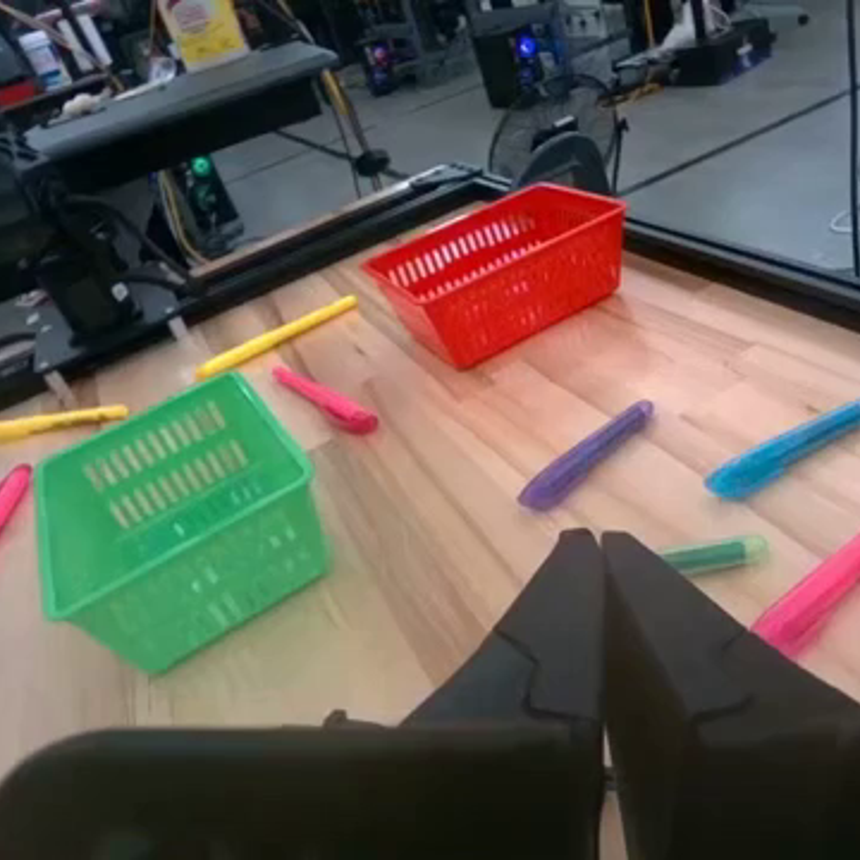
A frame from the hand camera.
Input: Turned upside down, would this picture show the pink marker at pixel <794, 619> on the gripper's left?
Output: yes
Input: Which side of the image, left or right, is nearer to the pink marker at pixel <794, 619>?
Output: right
